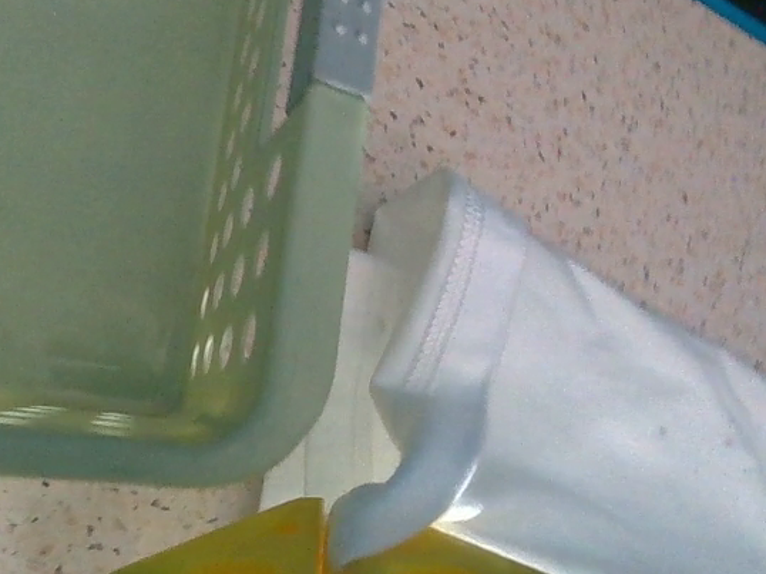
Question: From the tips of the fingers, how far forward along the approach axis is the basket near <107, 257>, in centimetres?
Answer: approximately 7.7cm

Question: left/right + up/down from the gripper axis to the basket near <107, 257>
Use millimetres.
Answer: left 63mm, then up 21mm

